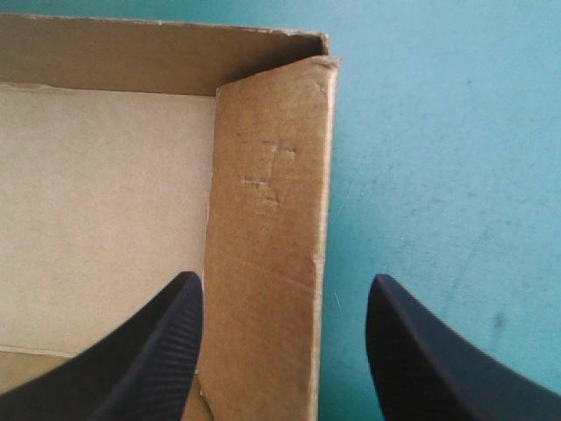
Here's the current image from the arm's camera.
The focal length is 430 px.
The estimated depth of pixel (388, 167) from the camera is 27 centimetres.
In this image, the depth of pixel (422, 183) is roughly 26 centimetres.
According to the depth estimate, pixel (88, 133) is 27 centimetres from the camera.
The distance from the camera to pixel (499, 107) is 26 centimetres.
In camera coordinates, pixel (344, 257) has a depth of 27 centimetres.
